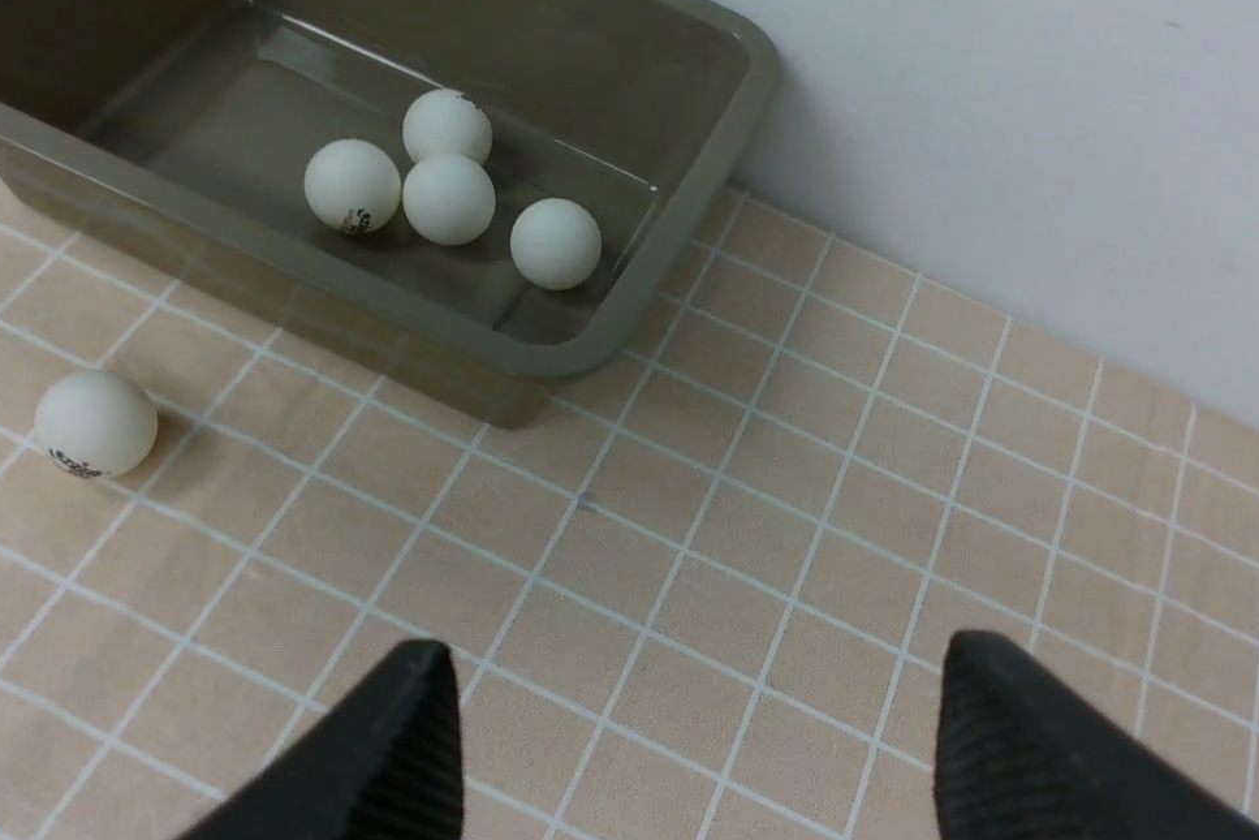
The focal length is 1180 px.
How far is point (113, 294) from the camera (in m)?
0.49
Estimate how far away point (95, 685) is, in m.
0.40
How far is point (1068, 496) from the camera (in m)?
0.53
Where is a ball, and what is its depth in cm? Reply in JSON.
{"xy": [96, 414], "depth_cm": 42.2}
